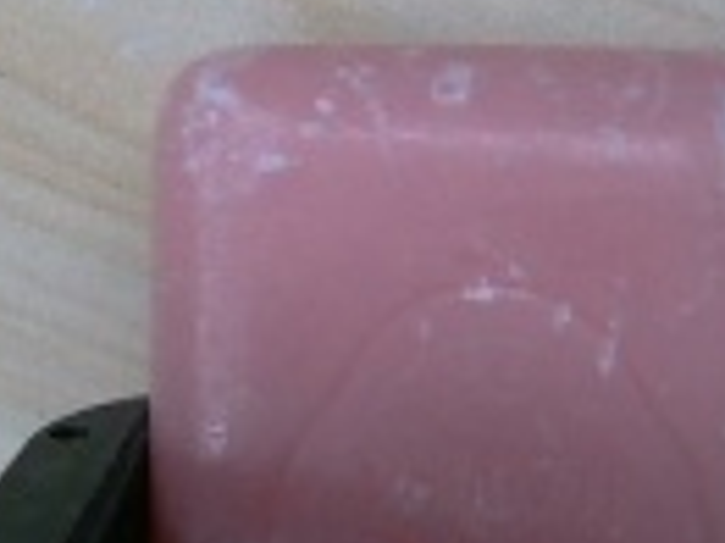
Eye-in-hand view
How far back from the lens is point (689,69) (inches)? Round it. Around 3 inches.
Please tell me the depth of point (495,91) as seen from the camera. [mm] Roughly 81 millimeters from the viewpoint.
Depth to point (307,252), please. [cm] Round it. It's 8 centimeters away.
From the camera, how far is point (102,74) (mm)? The camera is 118 millimeters from point (102,74).
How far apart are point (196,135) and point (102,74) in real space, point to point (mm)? roughly 39 millimeters
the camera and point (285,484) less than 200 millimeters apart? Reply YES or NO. YES.
